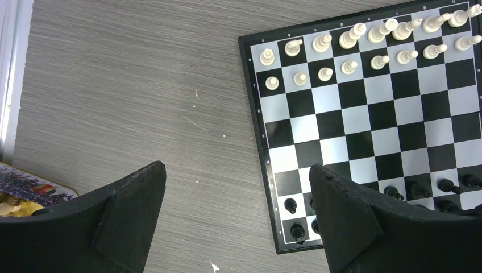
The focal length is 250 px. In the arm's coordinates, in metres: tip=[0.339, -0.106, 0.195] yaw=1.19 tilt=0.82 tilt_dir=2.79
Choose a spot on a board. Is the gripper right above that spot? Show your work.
Board: pixel (383, 123)
Spot straight below the gripper: (243, 144)
Gap right in the image ≈ 0.171 m
Gap up in the image ≈ 0.028 m
Image right, in the arm's axes = (cos(yaw), sin(yaw)) = (cos(1.19), sin(1.19)) = (0.372, 0.928)
Image up, in the arm's axes = (-sin(yaw), cos(yaw)) = (-0.928, 0.372)
Move = gap right * image right + gap up * image up = 0.171 * (0.372, 0.928) + 0.028 * (-0.928, 0.372) = (0.038, 0.169) m
Goal = tip + move = (0.339, -0.106) + (0.038, 0.169) = (0.377, 0.063) m
Length of the move = sqrt(0.038^2 + 0.169^2) = 0.173 m
Lined up (within 0.02 m)? 0.173 >= 0.02, so no
